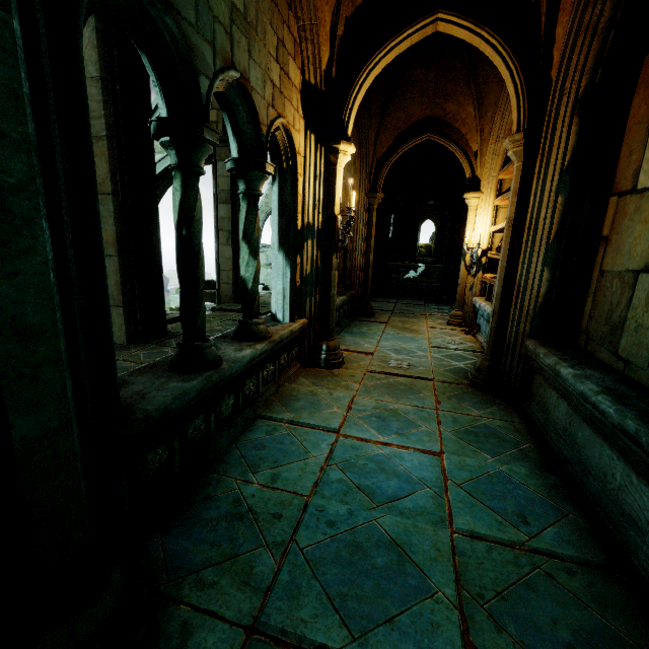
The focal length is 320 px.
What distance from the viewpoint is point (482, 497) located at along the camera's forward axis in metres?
2.46

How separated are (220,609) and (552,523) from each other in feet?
7.17

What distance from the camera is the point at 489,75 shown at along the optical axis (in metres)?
6.41

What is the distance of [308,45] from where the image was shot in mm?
3838

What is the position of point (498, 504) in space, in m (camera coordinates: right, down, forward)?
(1.28, 1.33, 2.40)

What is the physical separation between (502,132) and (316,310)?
18.6ft

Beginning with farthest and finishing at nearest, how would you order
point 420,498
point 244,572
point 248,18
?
point 248,18 → point 420,498 → point 244,572

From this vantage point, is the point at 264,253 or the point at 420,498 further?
the point at 264,253

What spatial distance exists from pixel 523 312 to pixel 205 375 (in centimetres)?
377

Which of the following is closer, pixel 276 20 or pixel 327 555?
pixel 327 555

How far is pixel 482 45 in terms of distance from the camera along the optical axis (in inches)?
152

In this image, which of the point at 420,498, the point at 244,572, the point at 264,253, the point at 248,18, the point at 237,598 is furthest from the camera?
the point at 264,253

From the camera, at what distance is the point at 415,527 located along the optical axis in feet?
7.04

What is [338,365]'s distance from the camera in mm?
5078

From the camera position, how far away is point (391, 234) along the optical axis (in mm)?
22000

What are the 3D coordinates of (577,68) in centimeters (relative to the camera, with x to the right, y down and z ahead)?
(261, -264, 334)

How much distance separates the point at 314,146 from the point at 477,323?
5.47m

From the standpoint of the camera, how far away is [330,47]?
405 centimetres

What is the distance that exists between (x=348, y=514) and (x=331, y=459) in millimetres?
699

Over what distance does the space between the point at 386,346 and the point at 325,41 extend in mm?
4746

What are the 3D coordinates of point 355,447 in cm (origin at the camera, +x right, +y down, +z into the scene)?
(30, 118, 311)

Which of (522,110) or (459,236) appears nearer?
(522,110)

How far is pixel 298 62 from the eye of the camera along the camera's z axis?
3.83m
